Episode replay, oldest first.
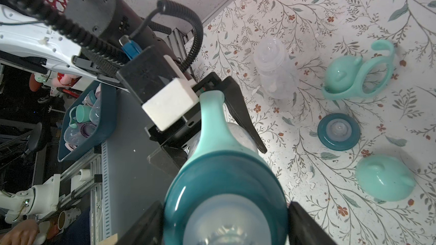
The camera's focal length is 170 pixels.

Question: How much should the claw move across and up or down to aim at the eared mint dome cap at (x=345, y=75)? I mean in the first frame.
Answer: 8.4 inches to the right, then 0.5 inches up

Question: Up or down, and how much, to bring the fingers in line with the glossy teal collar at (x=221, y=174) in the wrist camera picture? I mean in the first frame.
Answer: 1.2 inches up

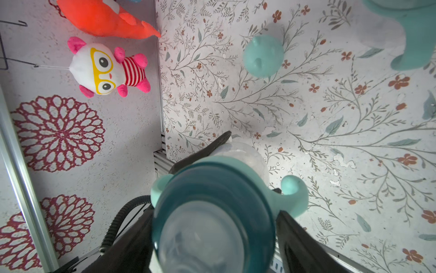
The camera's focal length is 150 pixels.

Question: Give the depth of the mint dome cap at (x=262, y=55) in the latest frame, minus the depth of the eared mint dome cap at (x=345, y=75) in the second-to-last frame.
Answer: -2.1 inches

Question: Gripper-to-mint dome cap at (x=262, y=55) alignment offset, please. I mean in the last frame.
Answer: 3.0 inches to the right, then 3.3 inches up

